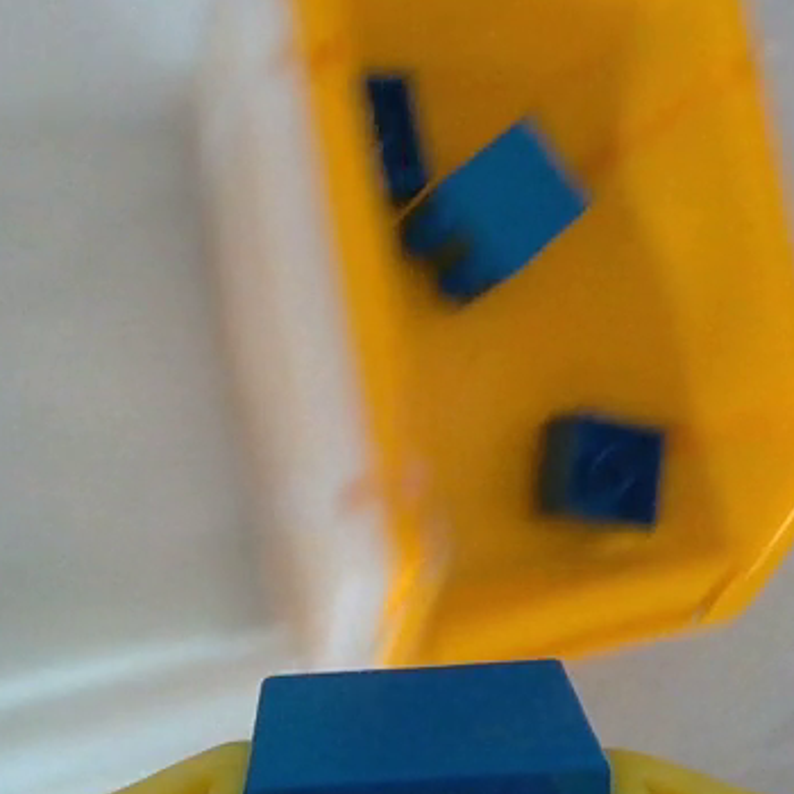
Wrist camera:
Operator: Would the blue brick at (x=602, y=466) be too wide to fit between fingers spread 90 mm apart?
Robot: Nope
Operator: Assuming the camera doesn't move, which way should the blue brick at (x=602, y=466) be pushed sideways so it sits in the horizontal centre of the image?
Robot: left
